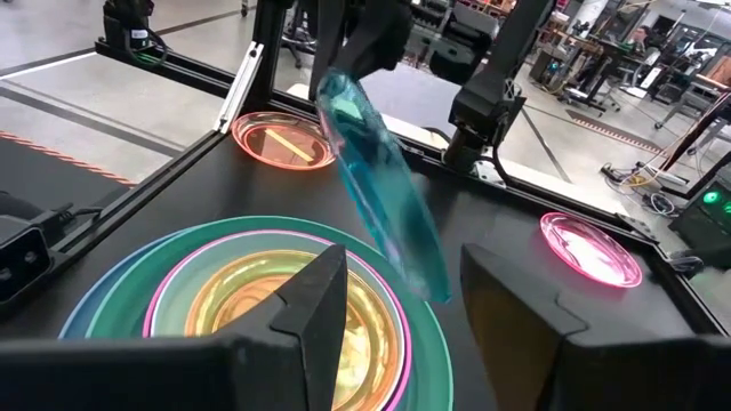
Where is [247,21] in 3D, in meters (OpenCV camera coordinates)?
(-1.271, -2.007, 4.019)

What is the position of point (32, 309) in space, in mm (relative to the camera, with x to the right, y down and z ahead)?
(-238, 74, 265)

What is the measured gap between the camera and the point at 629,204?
3.038 m

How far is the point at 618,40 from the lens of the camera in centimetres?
482.3

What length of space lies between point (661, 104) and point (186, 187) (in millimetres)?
6327

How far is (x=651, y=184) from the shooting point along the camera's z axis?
340.5cm

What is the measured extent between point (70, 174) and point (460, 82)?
5.920 ft

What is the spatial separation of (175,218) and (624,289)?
59.1 centimetres

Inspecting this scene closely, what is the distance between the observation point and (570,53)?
16.238ft

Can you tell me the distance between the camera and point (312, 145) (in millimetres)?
567

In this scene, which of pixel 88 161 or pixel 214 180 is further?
pixel 88 161

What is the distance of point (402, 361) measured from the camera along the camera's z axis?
285 millimetres

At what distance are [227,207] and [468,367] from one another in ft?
0.971

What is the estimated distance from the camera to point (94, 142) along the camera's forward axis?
5.782ft

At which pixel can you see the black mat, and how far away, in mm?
(503,226), 558 mm

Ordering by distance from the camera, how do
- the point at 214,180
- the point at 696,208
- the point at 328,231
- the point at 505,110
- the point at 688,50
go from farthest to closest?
1. the point at 688,50
2. the point at 696,208
3. the point at 505,110
4. the point at 214,180
5. the point at 328,231

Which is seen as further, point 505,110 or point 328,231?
point 505,110

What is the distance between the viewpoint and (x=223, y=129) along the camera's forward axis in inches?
20.91
